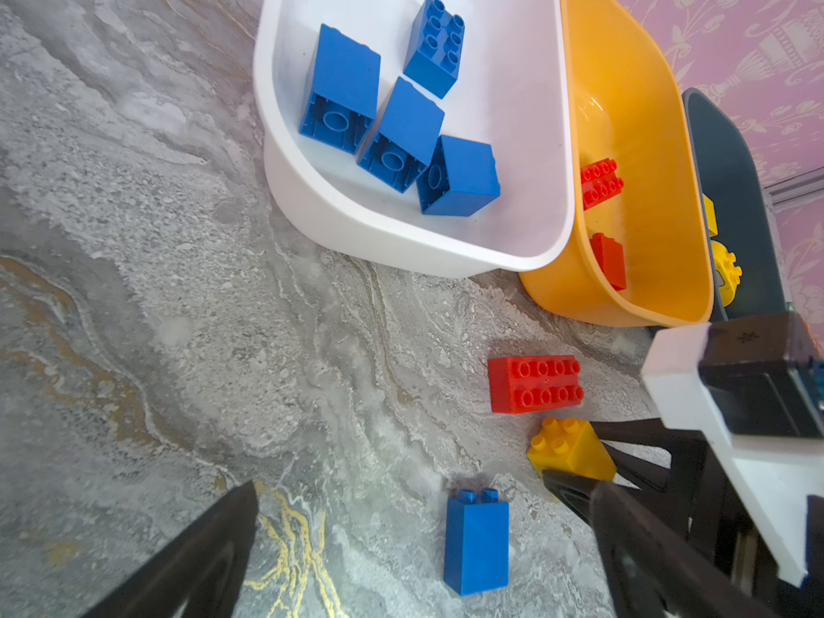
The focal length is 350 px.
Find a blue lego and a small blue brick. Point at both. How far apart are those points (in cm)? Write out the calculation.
Blue lego: pixel (478, 522), depth ≈ 18.2 cm
Small blue brick: pixel (395, 153), depth ≈ 18.6 cm
Gap in the image plane ≈ 18.8 cm
Depth gap = 18.6 − 18.2 = 0.4 cm
Straight-line distance = √(gap in the image plane² + depth gap²) = √(18.8² + 0.4²) = 18.8 cm
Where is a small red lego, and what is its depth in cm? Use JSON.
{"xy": [533, 382], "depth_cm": 21.7}
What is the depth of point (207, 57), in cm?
17.1
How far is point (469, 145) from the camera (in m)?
0.206
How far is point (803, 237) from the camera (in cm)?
63.7
